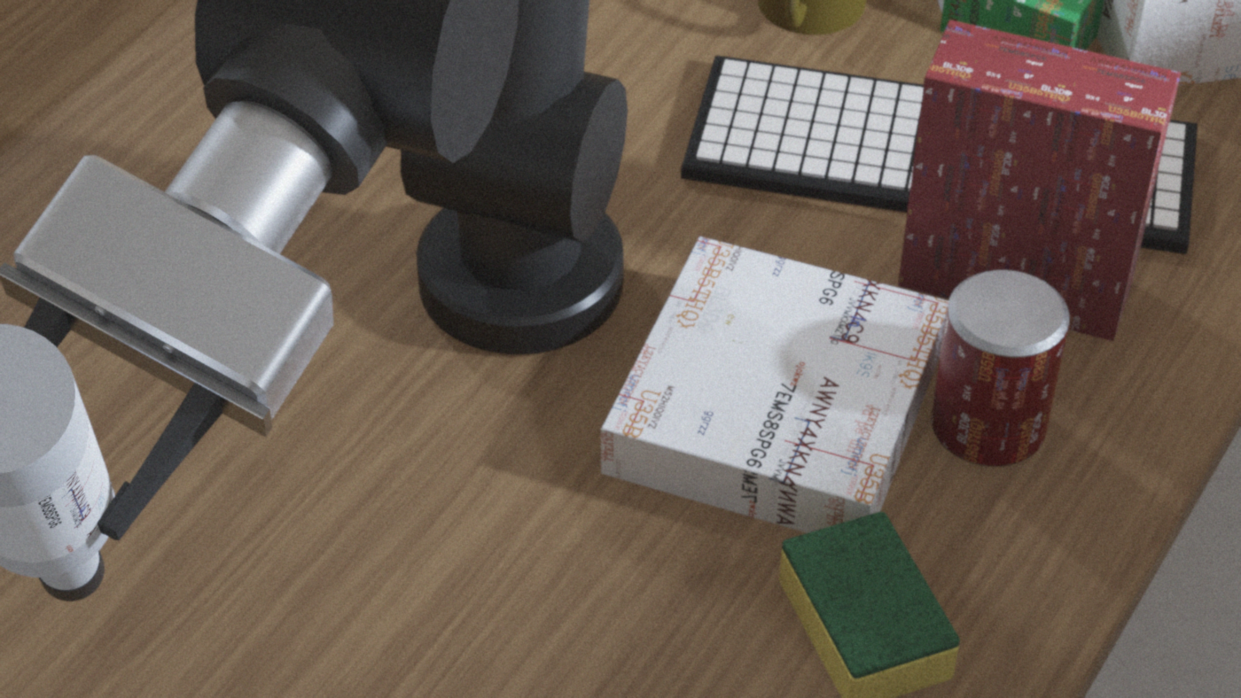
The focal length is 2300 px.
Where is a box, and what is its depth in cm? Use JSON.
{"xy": [775, 389], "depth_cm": 145.0}
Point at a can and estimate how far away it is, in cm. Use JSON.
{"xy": [999, 367], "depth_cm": 139.3}
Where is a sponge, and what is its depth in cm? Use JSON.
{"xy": [868, 608], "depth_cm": 133.8}
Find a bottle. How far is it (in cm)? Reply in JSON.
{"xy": [48, 470], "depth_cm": 86.8}
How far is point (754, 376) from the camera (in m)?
1.46
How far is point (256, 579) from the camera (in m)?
1.40
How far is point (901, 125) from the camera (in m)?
1.67
